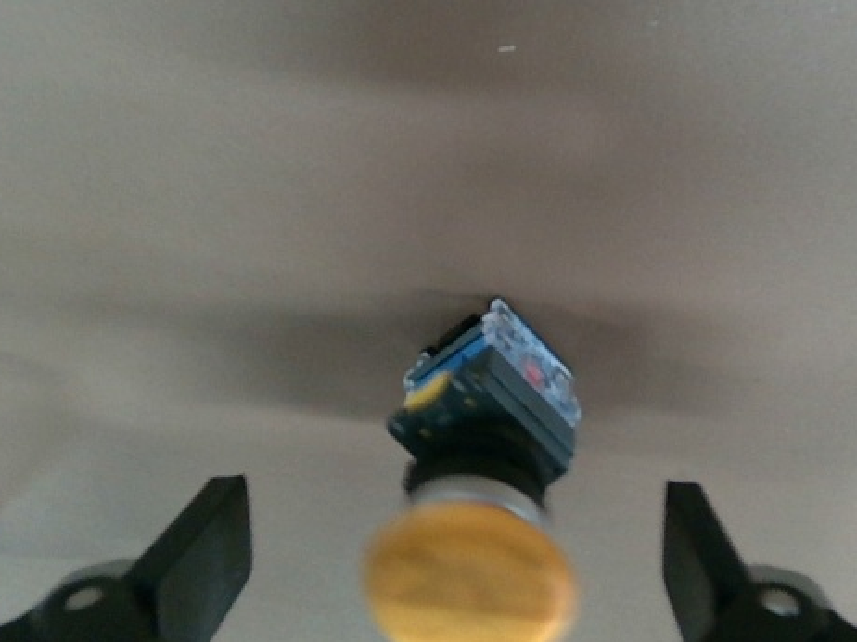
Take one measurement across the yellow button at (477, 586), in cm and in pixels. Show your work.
Real size ~ 3.8 cm
Edge pixels: (366, 586), (575, 586)
Apparent size = 575 - 366 = 209 px
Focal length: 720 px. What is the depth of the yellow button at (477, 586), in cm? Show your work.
Depth = focal length * real size / apparent size = 720 * 3.8 / 209 = 13.1 cm
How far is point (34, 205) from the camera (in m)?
0.180
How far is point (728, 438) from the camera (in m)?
0.204
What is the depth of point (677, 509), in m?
0.135
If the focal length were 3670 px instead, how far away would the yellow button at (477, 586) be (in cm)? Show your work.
Depth = focal length * real size / apparent size = 3670 * 3.8 / 209 = 66.7 cm
